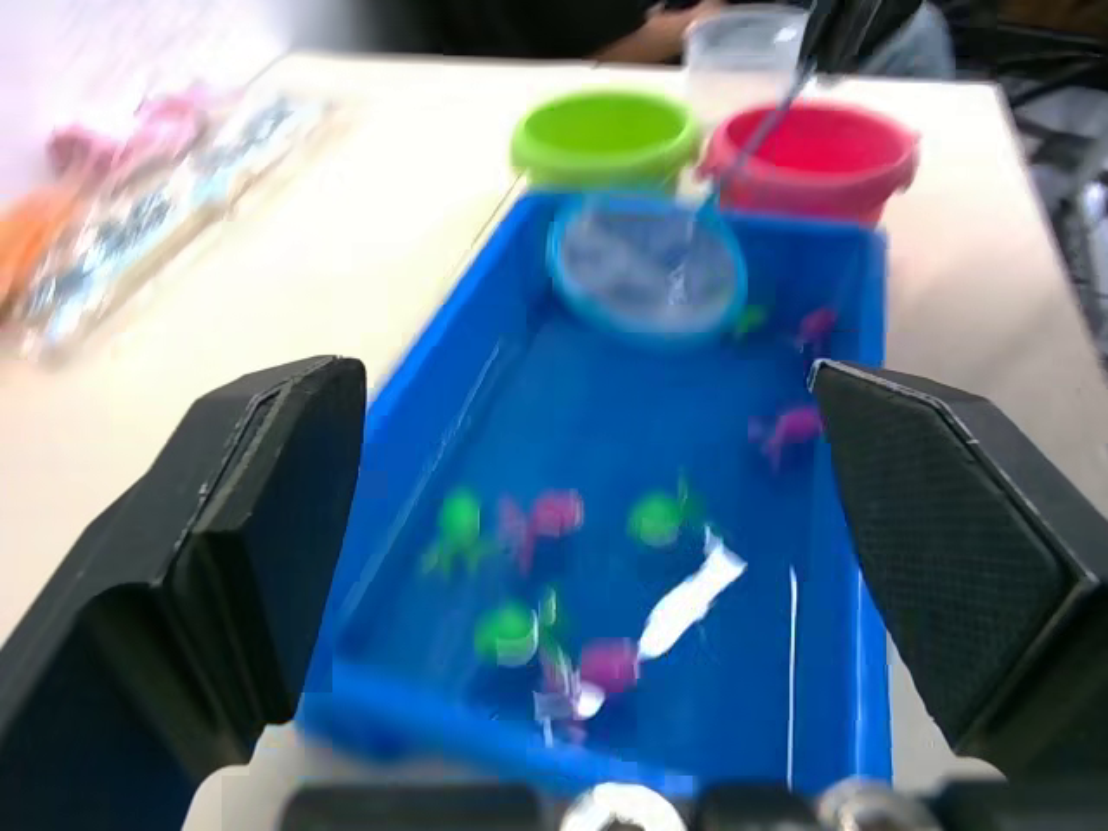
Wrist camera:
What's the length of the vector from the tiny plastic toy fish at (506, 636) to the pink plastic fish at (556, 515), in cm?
Close to 6.1cm.
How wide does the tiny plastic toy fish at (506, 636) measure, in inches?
My estimate is 1.0in.
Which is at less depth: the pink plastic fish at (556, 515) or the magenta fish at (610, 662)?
Pretty sure it's the magenta fish.
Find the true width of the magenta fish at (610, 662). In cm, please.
About 2.1cm across.
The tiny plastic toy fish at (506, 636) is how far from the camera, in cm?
Estimated at 25.8cm.
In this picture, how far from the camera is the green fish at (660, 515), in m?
Depth: 0.296m.
